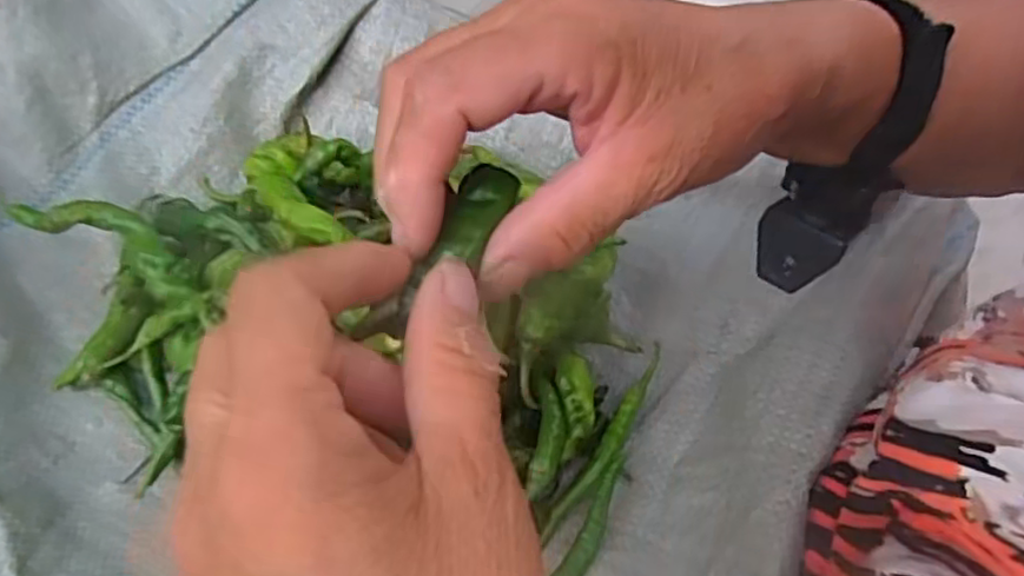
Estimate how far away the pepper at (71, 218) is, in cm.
38.2
